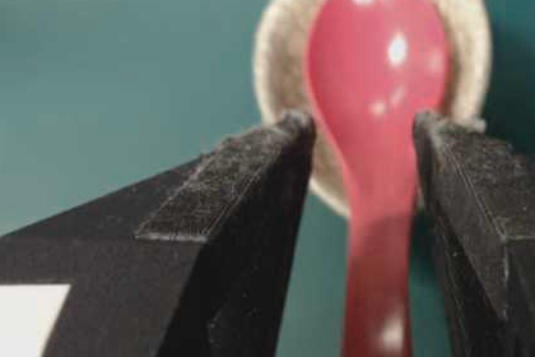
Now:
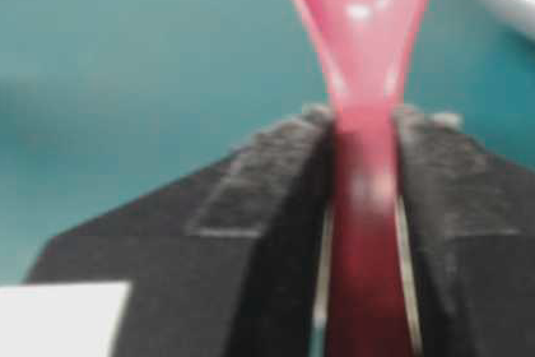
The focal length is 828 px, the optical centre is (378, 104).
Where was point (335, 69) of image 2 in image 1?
moved
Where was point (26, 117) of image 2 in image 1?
out of view
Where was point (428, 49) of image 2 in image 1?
out of view
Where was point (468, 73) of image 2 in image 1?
out of view
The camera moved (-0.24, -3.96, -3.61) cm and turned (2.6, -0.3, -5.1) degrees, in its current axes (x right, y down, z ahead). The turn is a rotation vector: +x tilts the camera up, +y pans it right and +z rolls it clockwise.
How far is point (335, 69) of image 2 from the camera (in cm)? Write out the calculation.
Same point in image 1: it moved, so can't triangulate
Depth ~ 16.7 cm
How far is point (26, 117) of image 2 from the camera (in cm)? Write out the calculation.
Same point in image 1: out of view, so can't triangulate
Depth ~ 34.0 cm
